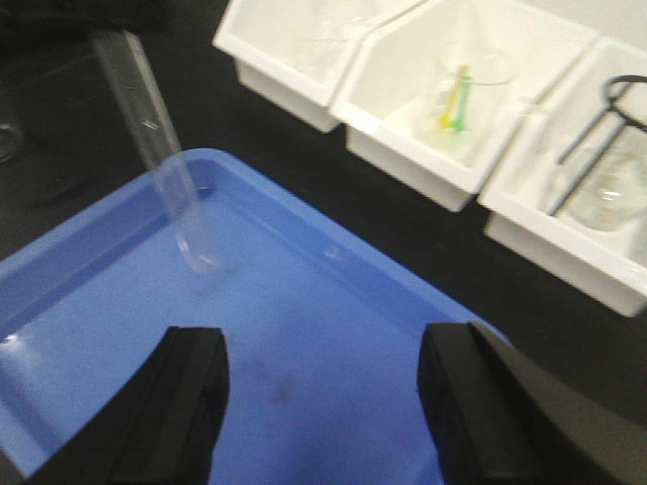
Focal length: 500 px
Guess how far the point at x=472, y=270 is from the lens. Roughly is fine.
Roughly 0.45 metres from the viewpoint.
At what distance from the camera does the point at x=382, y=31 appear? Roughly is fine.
About 0.48 metres.
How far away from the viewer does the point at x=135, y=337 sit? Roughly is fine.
I'd estimate 0.37 metres.
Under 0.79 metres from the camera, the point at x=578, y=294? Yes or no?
yes
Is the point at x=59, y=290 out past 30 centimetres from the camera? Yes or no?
yes
